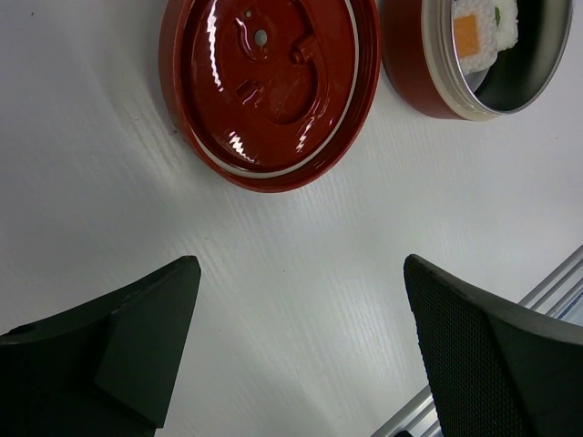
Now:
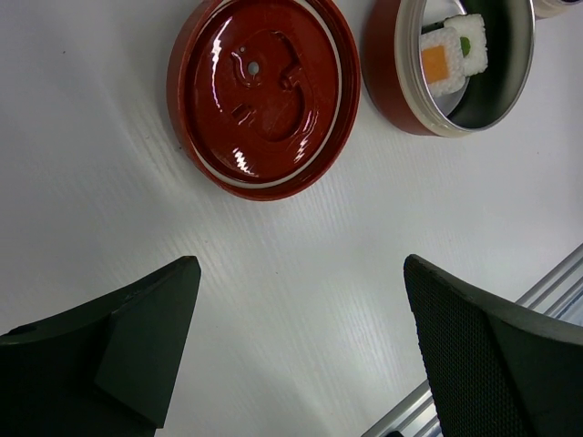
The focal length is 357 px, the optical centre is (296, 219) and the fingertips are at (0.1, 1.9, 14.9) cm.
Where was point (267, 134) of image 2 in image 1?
[275, 116]
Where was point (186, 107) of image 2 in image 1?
[182, 83]
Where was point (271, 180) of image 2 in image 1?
[278, 169]
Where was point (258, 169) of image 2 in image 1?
[264, 156]
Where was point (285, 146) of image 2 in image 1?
[295, 129]
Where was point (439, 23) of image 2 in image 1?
out of view
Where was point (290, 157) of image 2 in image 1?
[300, 143]
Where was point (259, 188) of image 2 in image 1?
[265, 177]
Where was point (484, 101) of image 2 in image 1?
[507, 82]
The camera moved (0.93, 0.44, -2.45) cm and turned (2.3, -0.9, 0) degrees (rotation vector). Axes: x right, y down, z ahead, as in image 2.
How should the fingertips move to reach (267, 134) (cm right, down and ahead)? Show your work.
Match in image 1: (275, 116)
Lens distortion: small
With the camera's turn undone = (275, 116) rotated by (-2.3, 0.9, 0) degrees = (281, 131)
Parallax in x = 281 - 267 = 14 px
Pixels from centre = 281 - 296 = -15 px
Depth = (focal length * move right - pixels from centre * move ahead) / parallax = (357 * 0.93 - (-15) * (-2.45)) / 14 = (332.01 - 36.75) / 14 = 295.26 / 14 = 21.1 cm
Right of the camera = (x - centre x) * depth / focal length = (267 - 296) * 21.1 / 357 = -1.7 cm
Down from the camera = (y - centre y) * depth / focal length = (134 - 219) * 21.1 / 357 = -5.0 cm
Offset = (right, down, depth) - fingertips = (-1.7, -5.0, 21.1) - (0.1, 1.9, 14.9) = (-1.8, -6.9, 6.2) cm
If I closed now, would that point be between the fingertips? no
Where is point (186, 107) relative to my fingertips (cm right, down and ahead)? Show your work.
Match in image 1: (182, 83)
Lens distortion: small
With the camera's turn undone = (182, 83) rotated by (-2.3, 0.9, 0) degrees = (190, 100)
Parallax in y = 100 - 107 = -7 px, too small to triangulate
Estimated depth: about 17.1 cm
Right of the camera = (x - centre x) * depth / focal length = (186 - 296) * 17.1 / 357 = -5.3 cm
Down from the camera = (y - centre y) * depth / focal length = (107 - 219) * 17.1 / 357 = -5.4 cm
Offset = (right, down, depth) - fingertips = (-5.3, -5.4, 17.1) - (0.1, 1.9, 14.9) = (-5.4, -7.3, 2.2) cm
If I closed now, would that point be between the fingertips? no
